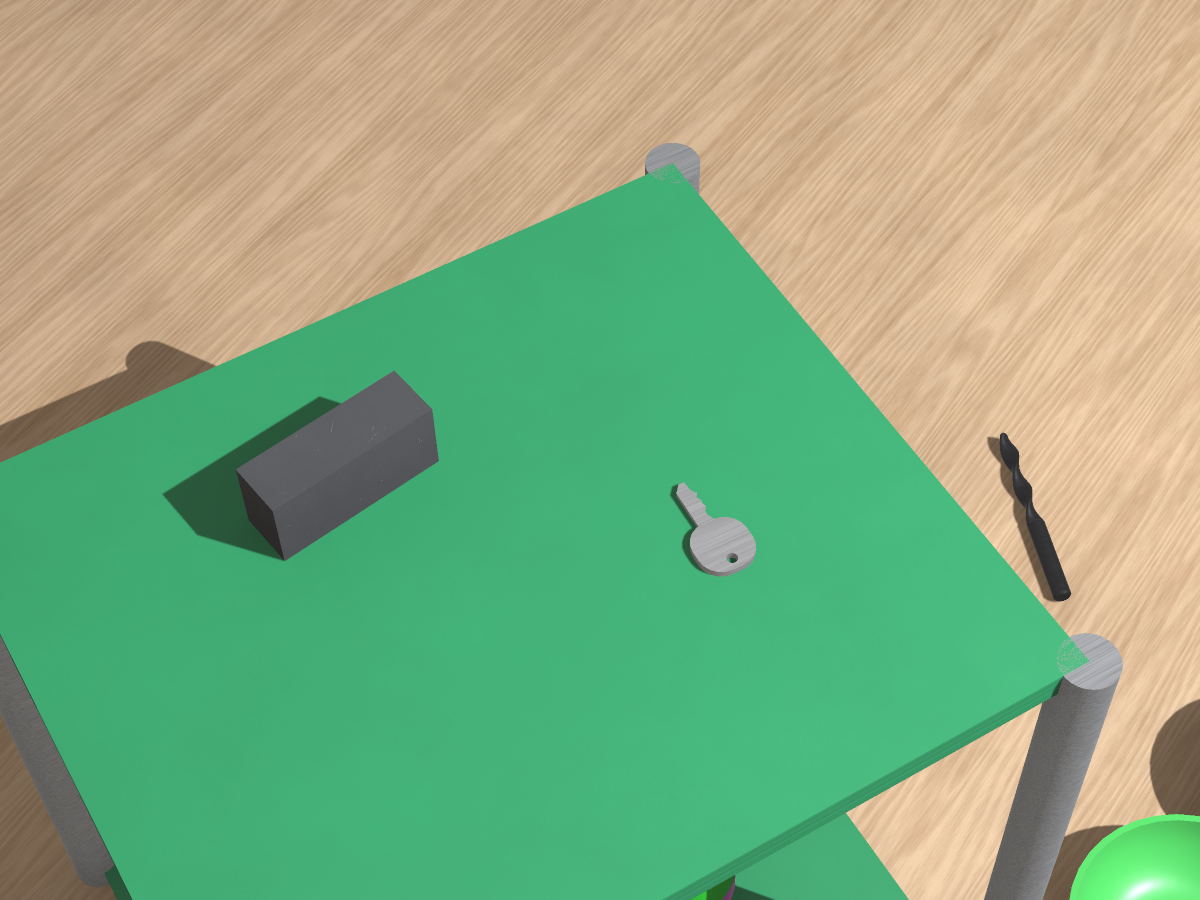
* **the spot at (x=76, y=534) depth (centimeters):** 76.7
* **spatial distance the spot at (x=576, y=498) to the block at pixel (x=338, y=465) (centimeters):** 8.6
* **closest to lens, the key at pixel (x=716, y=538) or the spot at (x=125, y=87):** key at pixel (x=716, y=538)
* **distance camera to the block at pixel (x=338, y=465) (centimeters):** 74.5
